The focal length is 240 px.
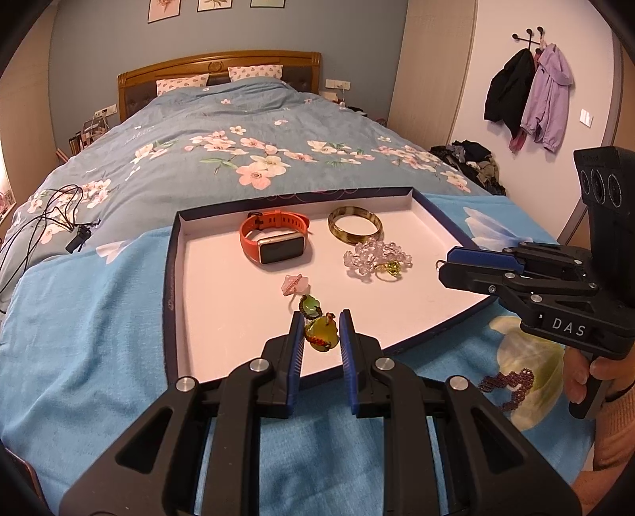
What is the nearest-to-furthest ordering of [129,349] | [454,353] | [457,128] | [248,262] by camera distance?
1. [129,349]
2. [454,353]
3. [248,262]
4. [457,128]

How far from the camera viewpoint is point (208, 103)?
1.162 meters

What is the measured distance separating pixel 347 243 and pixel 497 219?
310 mm

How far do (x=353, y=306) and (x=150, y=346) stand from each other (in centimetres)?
16.5

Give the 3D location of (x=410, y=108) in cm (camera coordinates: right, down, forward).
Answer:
(87.5, -143.2, 194.3)

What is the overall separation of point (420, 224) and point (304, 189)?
0.795 feet

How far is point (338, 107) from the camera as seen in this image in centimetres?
130.4

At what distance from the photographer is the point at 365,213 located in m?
0.288

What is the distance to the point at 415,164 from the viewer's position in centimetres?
73.6

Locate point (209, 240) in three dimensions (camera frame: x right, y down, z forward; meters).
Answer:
(-0.113, -0.015, 0.231)

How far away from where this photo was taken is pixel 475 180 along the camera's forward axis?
1.278 meters

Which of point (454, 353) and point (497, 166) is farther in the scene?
point (497, 166)

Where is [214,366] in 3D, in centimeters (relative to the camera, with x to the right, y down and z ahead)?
(-7.2, 7.5, 14.3)

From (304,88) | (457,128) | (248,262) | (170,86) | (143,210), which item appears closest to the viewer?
(248,262)

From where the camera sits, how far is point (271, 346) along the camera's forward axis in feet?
0.310

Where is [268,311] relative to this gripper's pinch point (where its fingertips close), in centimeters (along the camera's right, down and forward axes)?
(-3.9, 0.8, 5.1)

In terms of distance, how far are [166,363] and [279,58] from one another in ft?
7.279

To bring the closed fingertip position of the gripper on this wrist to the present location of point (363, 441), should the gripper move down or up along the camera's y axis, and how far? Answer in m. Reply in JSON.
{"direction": "down", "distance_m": 0.080}

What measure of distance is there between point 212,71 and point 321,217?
2.008 meters

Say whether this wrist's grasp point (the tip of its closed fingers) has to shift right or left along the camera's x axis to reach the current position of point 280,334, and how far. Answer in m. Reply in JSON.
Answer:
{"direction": "left", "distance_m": 0.029}

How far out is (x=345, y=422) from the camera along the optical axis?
0.416ft

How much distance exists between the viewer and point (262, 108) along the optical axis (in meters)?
1.243

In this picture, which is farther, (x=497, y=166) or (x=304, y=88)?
(x=304, y=88)

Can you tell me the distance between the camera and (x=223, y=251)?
22.2cm

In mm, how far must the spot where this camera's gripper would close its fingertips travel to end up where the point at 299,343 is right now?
34

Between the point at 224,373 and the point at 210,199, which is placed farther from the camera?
the point at 210,199

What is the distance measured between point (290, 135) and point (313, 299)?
796 millimetres
